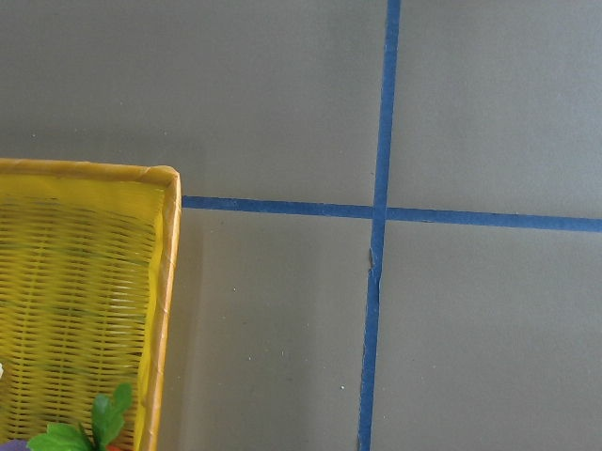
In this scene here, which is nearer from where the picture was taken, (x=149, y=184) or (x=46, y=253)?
(x=149, y=184)

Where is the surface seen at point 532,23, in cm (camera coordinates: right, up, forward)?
(17.9, 15.6, 33.6)

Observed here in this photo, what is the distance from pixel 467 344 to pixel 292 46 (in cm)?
27.5

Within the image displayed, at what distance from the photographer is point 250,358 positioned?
353mm

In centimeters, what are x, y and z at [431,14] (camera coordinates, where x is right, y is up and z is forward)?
(10.2, 16.6, 34.4)

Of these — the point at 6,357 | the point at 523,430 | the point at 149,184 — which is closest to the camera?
the point at 149,184

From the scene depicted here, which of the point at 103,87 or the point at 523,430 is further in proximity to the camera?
the point at 103,87

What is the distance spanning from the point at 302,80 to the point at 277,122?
0.131ft

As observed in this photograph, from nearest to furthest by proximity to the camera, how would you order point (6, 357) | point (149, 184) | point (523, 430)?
point (149, 184) < point (523, 430) < point (6, 357)

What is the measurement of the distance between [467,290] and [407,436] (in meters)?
0.124

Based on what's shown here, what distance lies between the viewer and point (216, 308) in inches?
14.00

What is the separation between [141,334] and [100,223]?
98 millimetres

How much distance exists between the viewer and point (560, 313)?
0.332m

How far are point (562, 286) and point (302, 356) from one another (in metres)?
0.208

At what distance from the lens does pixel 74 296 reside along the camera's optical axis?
14.02 inches

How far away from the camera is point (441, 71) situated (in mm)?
342

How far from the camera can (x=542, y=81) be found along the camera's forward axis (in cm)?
33.5

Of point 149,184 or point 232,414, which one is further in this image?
point 232,414

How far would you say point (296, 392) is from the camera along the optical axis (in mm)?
349

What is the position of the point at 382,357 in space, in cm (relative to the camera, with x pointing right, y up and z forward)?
(6.3, -10.6, 34.4)

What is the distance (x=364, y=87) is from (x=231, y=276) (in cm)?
18.6

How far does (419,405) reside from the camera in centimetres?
34.1

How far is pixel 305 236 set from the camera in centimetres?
35.1
